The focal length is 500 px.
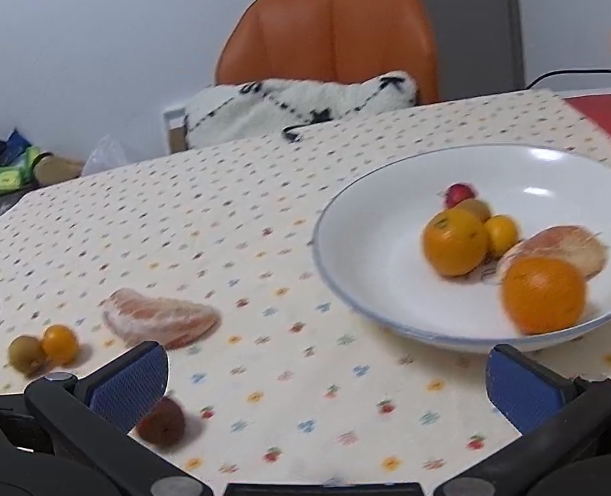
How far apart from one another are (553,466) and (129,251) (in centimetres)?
39.3

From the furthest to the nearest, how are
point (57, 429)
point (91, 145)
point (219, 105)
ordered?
point (91, 145)
point (219, 105)
point (57, 429)

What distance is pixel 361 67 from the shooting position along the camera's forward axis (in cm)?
94.6

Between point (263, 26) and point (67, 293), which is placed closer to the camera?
point (67, 293)

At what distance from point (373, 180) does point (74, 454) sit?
0.295 metres

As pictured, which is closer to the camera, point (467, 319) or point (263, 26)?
point (467, 319)

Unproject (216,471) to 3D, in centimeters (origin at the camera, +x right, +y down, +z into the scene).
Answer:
(-4.0, 10.1, 20.6)

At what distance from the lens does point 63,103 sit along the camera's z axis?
1.742m

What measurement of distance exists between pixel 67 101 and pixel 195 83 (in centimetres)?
53.6

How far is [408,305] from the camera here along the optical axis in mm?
270

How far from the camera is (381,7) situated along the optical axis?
0.881m

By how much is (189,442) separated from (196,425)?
11mm

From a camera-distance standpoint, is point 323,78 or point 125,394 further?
point 323,78

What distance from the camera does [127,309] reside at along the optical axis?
0.299 m

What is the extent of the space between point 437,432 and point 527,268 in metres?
0.086

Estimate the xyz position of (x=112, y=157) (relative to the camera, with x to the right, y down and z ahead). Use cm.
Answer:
(-67.1, -31.0, 162.1)

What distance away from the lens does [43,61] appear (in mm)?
1654

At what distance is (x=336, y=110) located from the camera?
891 millimetres

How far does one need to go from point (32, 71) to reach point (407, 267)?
1.919m

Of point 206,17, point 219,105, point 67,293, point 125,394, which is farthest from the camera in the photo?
point 206,17

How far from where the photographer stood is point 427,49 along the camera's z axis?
0.815 metres

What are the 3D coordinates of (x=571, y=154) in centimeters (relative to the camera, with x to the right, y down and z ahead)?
(18.4, -6.4, 30.7)

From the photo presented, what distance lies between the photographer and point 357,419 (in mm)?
217
